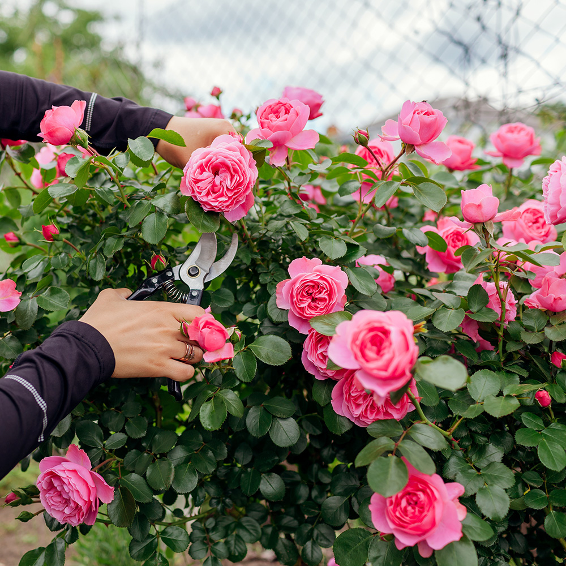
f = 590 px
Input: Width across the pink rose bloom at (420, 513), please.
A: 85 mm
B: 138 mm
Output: A
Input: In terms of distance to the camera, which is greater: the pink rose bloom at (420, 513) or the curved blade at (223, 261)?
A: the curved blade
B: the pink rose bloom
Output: A
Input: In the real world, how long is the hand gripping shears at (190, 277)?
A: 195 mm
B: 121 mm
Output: A
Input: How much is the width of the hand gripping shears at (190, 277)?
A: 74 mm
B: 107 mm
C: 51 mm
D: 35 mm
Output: C
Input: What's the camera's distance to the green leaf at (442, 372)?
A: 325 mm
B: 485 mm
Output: B
